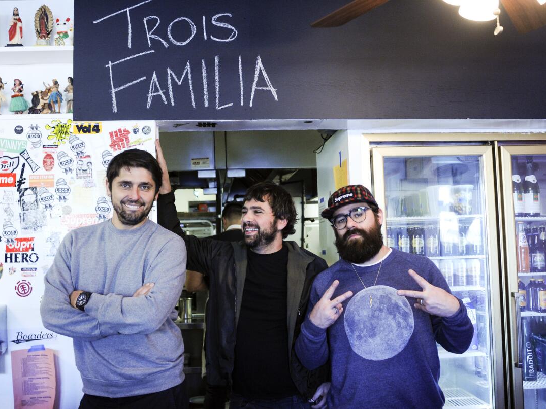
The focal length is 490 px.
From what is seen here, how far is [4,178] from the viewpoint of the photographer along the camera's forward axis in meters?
2.65

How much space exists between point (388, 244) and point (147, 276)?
1.84 meters

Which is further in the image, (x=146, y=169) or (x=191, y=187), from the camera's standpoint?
(x=191, y=187)

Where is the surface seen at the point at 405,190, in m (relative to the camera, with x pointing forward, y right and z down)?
(3.48, 0.94, -0.10)

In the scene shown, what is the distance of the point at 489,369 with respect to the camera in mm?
3123

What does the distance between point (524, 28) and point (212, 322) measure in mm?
1936

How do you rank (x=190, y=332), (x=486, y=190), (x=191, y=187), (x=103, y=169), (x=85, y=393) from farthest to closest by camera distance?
(x=191, y=187) → (x=190, y=332) → (x=486, y=190) → (x=103, y=169) → (x=85, y=393)

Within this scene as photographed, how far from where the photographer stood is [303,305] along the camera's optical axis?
2349mm

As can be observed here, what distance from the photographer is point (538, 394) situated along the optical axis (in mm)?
3397

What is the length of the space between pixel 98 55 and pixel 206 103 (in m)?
0.66

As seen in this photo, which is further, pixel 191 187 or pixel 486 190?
pixel 191 187

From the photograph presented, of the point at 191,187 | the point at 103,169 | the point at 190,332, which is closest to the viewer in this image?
the point at 103,169

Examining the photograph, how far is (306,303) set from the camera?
235cm

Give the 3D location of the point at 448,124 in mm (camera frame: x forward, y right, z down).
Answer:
(3020, 1089, -499)

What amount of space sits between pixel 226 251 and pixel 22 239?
112cm

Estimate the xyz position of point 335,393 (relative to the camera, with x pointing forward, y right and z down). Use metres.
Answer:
(2.03, 0.26, 0.79)

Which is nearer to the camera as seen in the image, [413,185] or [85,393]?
[85,393]

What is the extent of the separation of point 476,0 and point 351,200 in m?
0.92

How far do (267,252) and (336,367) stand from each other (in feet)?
2.24

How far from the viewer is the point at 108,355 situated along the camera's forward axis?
6.45 feet

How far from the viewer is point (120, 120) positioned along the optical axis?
8.76 feet

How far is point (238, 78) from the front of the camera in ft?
8.97

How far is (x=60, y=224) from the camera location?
2.64m
